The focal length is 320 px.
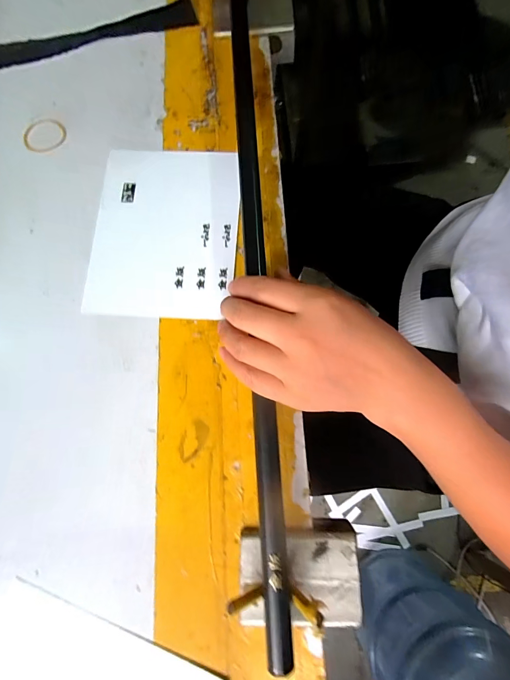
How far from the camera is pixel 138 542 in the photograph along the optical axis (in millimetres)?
231

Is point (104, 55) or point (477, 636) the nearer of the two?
point (104, 55)

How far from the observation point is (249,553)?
0.730 ft

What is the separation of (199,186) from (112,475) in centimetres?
25.6

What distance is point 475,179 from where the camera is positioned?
41.64 inches

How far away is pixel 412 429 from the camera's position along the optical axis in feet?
0.686

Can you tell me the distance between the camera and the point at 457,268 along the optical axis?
287 mm

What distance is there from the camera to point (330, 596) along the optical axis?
215mm

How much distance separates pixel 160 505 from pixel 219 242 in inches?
8.57

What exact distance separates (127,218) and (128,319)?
3.77 inches

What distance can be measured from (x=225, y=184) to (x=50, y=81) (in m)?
0.219

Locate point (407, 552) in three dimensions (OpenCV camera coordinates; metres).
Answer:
(0.403, 0.562, 0.842)

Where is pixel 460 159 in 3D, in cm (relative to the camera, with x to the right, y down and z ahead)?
(69.3, -60.6, 107.2)

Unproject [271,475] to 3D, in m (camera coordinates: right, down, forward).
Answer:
(0.012, 0.099, 0.232)

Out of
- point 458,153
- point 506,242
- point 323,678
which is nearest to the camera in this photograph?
point 323,678

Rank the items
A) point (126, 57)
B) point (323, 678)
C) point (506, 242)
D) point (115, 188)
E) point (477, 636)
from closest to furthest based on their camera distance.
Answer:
1. point (323, 678)
2. point (506, 242)
3. point (115, 188)
4. point (126, 57)
5. point (477, 636)

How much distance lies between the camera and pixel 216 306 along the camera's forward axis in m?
0.268

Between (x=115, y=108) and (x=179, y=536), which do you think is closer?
(x=179, y=536)

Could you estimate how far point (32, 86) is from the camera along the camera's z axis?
32.1cm

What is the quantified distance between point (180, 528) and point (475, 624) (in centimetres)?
65.2

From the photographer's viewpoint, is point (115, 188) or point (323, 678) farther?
point (115, 188)

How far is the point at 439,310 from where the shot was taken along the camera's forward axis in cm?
33.9

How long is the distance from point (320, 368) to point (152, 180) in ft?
0.791
